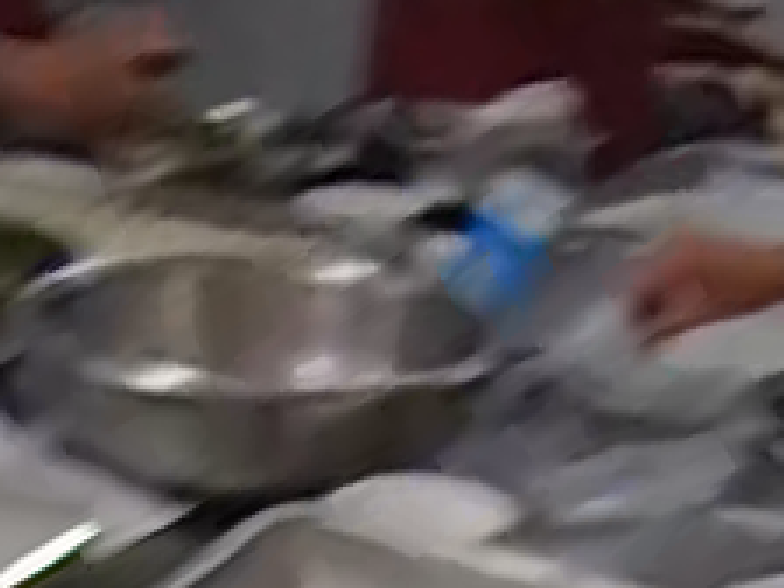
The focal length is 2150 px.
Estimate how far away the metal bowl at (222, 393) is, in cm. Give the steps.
Edges: (8, 365), (496, 365)
True size ≈ 32.9 cm
Apparent size = 496 - 8 = 488 px
Depth = focal length · true size / apparent size = 2150 · 32.9 / 488 = 144.9 cm
